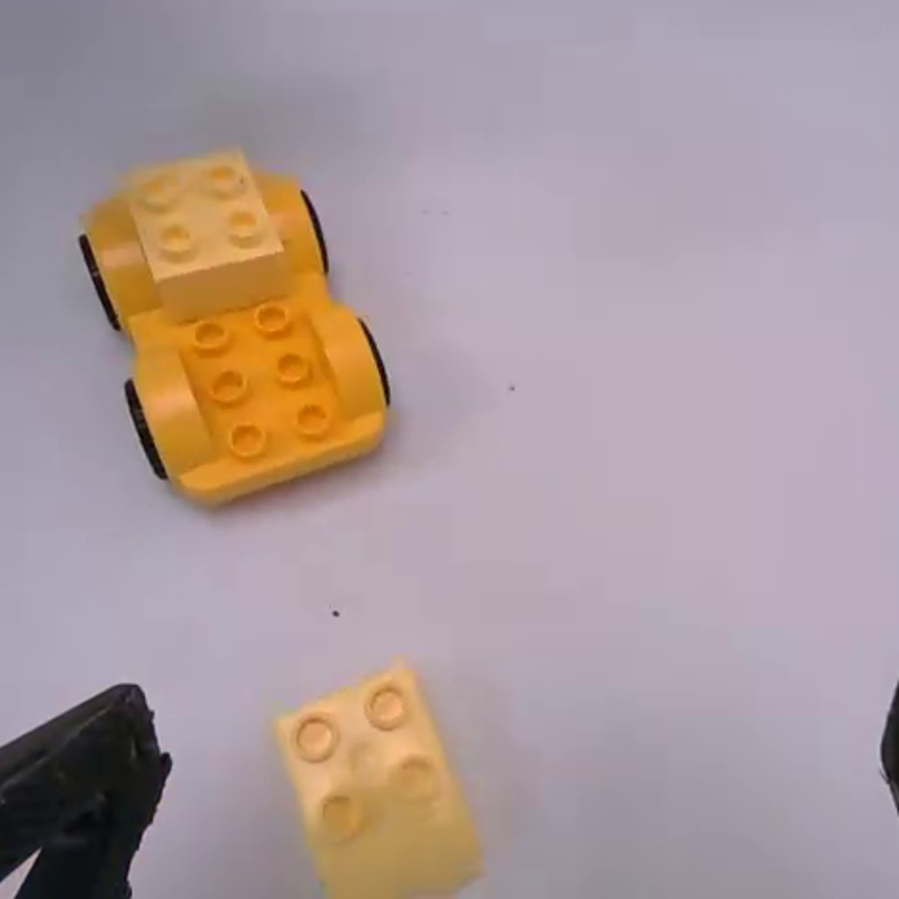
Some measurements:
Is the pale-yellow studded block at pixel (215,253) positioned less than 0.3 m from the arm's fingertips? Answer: yep
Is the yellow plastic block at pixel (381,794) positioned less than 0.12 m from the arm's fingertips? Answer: yep
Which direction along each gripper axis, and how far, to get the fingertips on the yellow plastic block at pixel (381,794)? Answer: 0.029 m to the left, 0.058 m down, 0.037 m forward
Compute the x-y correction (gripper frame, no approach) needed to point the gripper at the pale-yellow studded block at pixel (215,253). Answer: 0.075 m to the left, 0.036 m up
